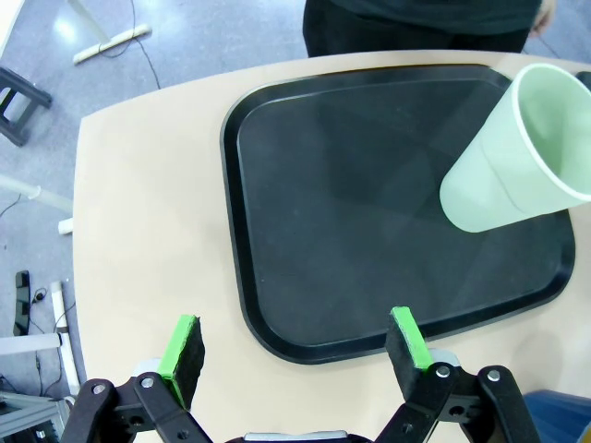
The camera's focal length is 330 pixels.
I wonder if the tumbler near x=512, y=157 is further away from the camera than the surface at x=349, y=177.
No
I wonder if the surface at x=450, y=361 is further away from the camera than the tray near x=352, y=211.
No
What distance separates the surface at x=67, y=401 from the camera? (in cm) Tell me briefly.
The surface at x=67, y=401 is at a depth of 104.3 cm.
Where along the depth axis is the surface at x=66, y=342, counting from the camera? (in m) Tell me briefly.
In this image, the depth of the surface at x=66, y=342 is roughly 1.121 m.
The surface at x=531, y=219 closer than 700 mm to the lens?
Yes
